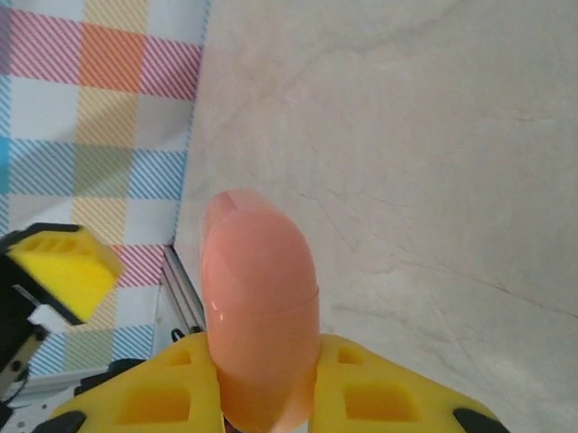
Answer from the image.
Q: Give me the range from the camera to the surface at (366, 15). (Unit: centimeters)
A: 30.1
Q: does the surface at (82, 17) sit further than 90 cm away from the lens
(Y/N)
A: N
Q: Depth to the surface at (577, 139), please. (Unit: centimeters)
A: 18.6
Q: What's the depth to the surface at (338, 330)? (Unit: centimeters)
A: 32.4
